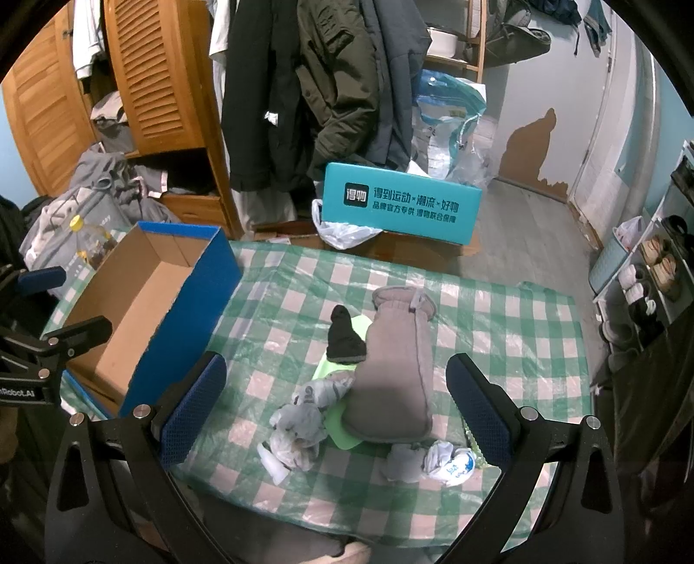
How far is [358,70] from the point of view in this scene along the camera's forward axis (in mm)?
389

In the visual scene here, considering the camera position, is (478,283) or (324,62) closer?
(478,283)

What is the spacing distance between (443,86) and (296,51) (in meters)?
0.342

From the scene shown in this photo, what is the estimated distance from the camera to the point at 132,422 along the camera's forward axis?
0.055 meters

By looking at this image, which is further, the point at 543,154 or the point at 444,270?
the point at 543,154

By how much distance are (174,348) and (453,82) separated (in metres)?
0.660

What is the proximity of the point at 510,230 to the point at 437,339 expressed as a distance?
1.049 m

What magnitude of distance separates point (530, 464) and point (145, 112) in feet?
3.643

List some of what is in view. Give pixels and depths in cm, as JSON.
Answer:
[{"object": "balled white sock", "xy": [449, 460], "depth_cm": 20.5}, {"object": "light green cloth", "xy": [339, 429], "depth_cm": 29.6}, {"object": "black sock", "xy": [342, 336], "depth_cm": 34.3}, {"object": "green checked tablecloth", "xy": [499, 320], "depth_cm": 37.5}]

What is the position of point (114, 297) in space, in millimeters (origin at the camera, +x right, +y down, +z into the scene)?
(-413, 32, 371)

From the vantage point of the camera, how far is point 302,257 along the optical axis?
0.452 metres

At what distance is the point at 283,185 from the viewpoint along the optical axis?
656 millimetres

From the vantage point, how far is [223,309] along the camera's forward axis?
1.327 ft

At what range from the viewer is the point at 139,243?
0.420m

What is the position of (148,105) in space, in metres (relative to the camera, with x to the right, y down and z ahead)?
(-0.640, -0.596, 0.591)

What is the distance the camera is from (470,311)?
1.276 feet

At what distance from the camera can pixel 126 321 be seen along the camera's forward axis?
39.2 centimetres

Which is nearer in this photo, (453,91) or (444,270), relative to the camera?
(453,91)
